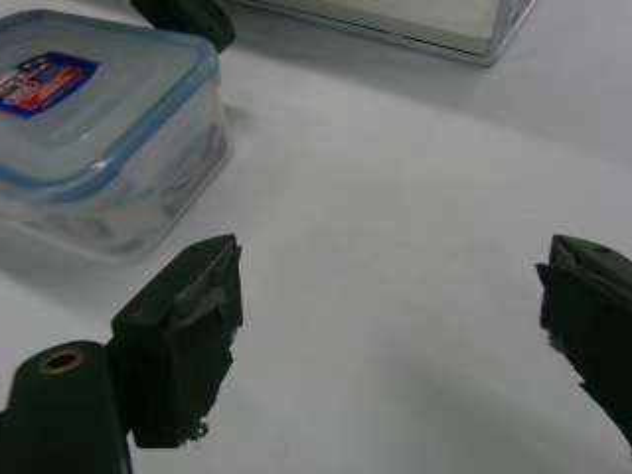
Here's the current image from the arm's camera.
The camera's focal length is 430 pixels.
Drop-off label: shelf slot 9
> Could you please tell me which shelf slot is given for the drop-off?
Shelf slot 9.
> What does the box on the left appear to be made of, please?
It appears to be made of clear plastic.
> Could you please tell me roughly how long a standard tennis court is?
A standard tennis court is about 23.8 metres (78 feet) long.
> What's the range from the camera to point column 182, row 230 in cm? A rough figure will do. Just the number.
19
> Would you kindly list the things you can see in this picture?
I can see a clear lidded box with a blue rim and a red and blue label, part of a clear-edged case, a dark object behind the box, and dark gripper fingers over a white surface.
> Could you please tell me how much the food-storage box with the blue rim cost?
Sorry, the photo can't show that.
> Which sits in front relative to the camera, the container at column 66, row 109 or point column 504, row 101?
container at column 66, row 109
